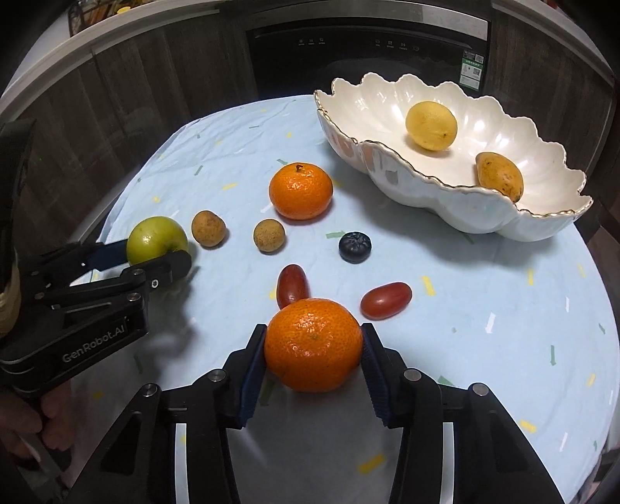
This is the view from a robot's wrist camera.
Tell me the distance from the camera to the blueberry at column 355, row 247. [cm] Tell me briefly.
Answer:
Approximately 15 centimeters.
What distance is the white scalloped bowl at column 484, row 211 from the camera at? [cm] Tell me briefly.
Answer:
Roughly 10 centimeters from the viewpoint.
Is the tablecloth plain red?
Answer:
No, it's light blue with small coloured flecks.
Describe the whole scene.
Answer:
Two black grippers are working over a round table with a light cloth, one of them holding an orange citrus fruit and the other beside a green fruit. Several other small fruits are spread across the table, and a white bowl with a wavy edge holds two yellowish items. Dark cabinets and a built-in appliance are in the background.
